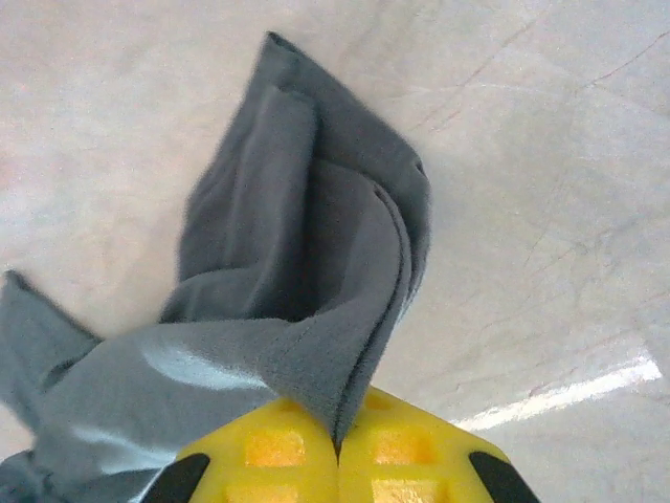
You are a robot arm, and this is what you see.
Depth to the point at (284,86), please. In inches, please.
about 8.2 in
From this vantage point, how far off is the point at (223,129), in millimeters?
about 233 mm
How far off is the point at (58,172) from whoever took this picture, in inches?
about 12.2 in
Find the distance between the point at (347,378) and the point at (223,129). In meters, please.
about 0.188 m
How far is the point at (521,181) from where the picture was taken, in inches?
about 6.9 in
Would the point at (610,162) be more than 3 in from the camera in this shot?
yes
